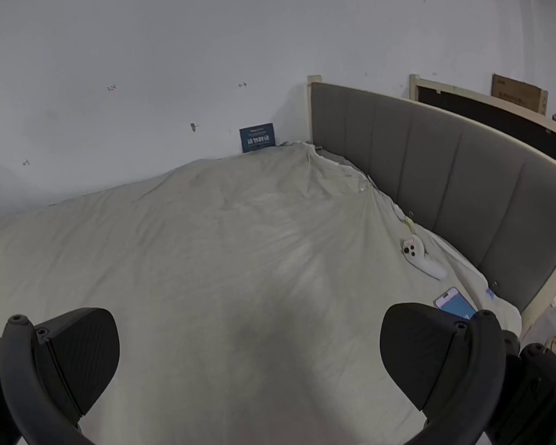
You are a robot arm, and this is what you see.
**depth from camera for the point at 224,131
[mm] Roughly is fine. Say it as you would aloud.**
one thousand eighty-seven millimetres

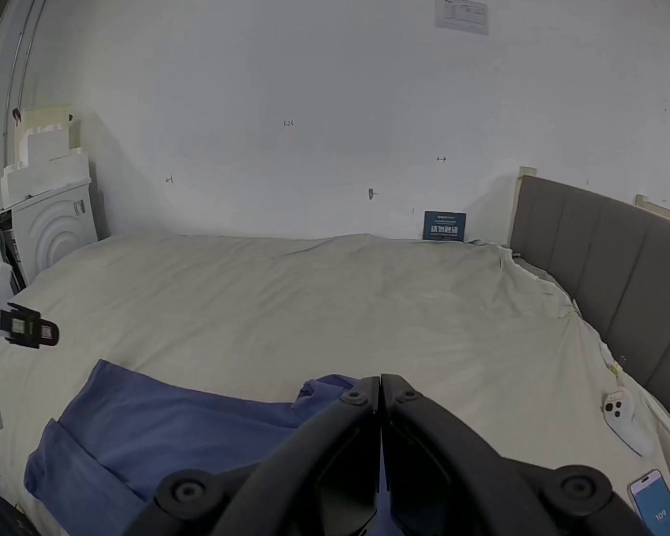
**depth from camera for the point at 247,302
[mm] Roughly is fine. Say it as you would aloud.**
six hundred forty-five millimetres

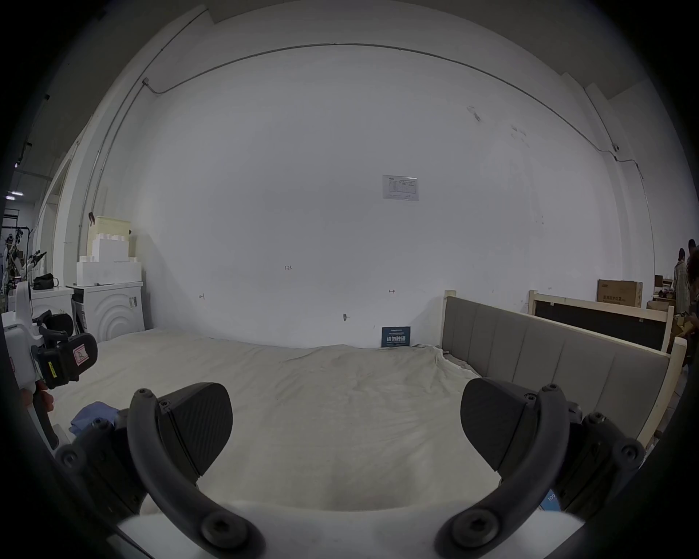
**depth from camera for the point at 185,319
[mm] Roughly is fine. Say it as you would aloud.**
one thousand one hundred seventy-eight millimetres

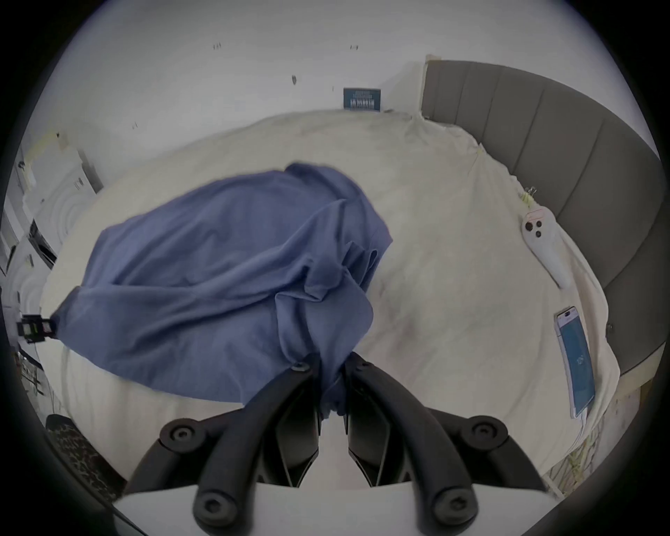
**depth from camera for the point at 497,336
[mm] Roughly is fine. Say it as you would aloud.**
one hundred forty millimetres

